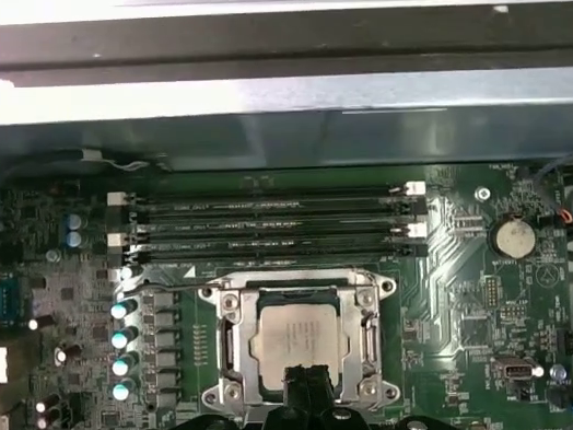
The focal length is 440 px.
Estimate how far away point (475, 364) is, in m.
0.225
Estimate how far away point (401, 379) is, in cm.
22.5
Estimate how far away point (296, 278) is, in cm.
22.5
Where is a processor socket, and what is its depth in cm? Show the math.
Position in the image: (282, 318)
Opposite edges: (216, 344), (379, 339)
Size in the image = sqrt((379 - 216)^2 + (344 - 339)^2) = 163 px
Actual size: about 8.3 cm
Distance from the camera = focal length * actual size / size in the image = 440 * 8.3 / 163 = 22.4 cm
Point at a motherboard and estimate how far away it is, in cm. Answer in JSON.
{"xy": [133, 278], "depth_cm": 22.8}
